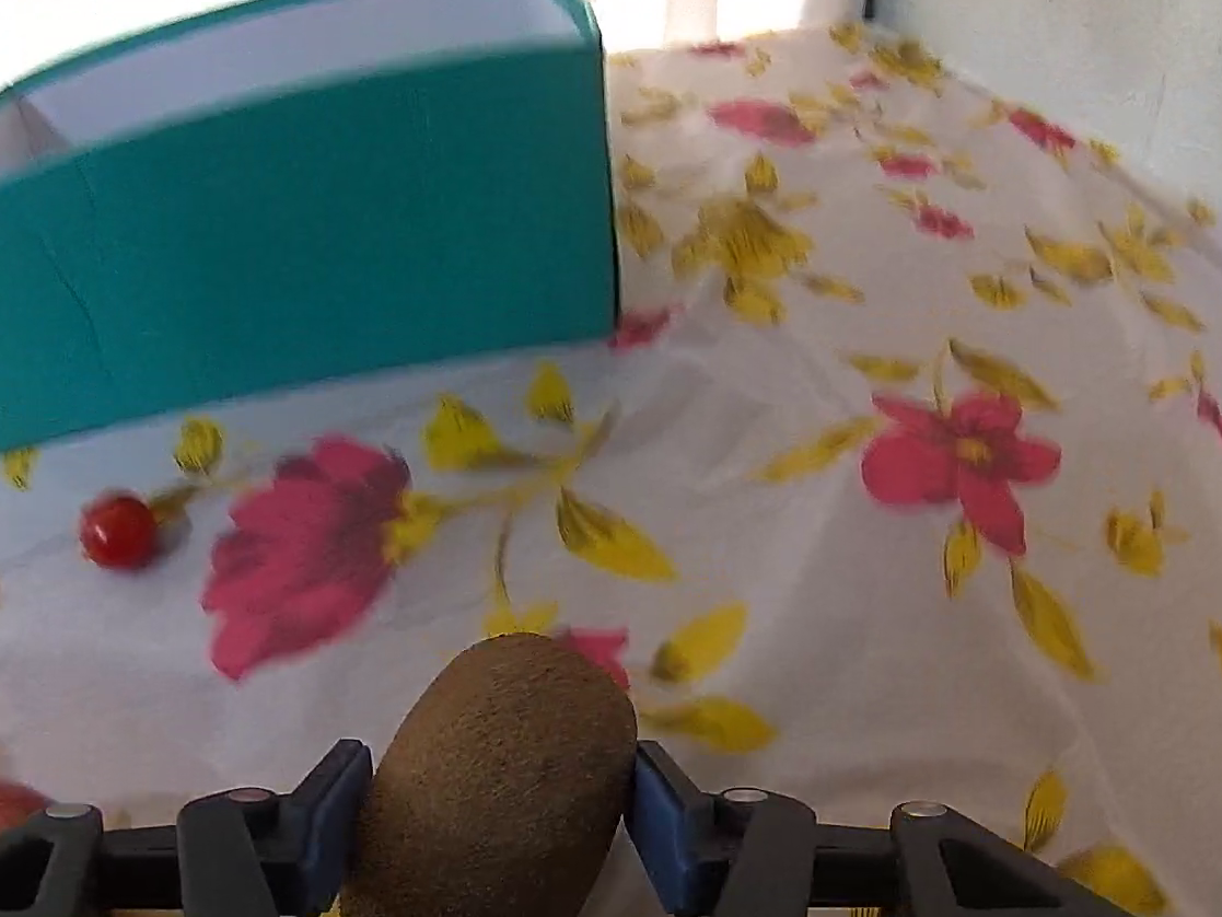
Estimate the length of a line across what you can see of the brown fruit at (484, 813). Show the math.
Actual size ~ 3.7 cm
Edges: (377, 771), (603, 860)
Apparent size = sqrt((603 - 377)**2 + (860 - 771)**2) = 243 px
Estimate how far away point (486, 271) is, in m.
0.249
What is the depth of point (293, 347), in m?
0.264
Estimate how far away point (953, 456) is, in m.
0.222
